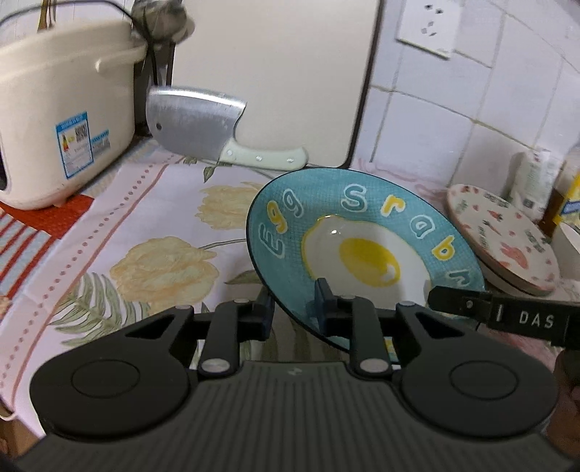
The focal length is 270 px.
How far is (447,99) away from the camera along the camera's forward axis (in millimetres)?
330

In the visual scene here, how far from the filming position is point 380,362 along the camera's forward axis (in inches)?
2.40

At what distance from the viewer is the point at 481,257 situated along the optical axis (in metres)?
0.219

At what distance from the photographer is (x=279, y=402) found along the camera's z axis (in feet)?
0.161

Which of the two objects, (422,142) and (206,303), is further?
(422,142)

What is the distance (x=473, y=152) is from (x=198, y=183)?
0.426 m

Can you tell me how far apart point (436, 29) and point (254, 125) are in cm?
29.9

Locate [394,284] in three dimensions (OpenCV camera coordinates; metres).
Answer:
(0.081, 0.048, 0.202)

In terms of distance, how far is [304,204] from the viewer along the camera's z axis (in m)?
0.223

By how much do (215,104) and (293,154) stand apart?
0.126 meters

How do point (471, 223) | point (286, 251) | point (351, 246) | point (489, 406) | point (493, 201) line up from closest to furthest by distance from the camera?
point (489, 406)
point (286, 251)
point (351, 246)
point (471, 223)
point (493, 201)

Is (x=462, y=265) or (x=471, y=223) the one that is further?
(x=471, y=223)

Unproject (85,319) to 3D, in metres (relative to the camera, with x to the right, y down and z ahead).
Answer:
(-0.158, 0.073, 0.153)

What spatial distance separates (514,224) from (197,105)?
1.631ft

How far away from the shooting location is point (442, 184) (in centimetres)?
41.7

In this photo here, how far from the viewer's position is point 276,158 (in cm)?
34.2

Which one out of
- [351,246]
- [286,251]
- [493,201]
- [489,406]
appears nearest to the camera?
[489,406]

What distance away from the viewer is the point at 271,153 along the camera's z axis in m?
0.343

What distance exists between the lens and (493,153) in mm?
364

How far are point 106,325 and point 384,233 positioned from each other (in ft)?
0.806

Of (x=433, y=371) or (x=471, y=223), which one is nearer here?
(x=433, y=371)

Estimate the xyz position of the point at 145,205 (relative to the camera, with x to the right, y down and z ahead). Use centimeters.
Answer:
(-15.7, -2.0, 25.9)

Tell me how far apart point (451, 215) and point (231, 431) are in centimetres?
30.0
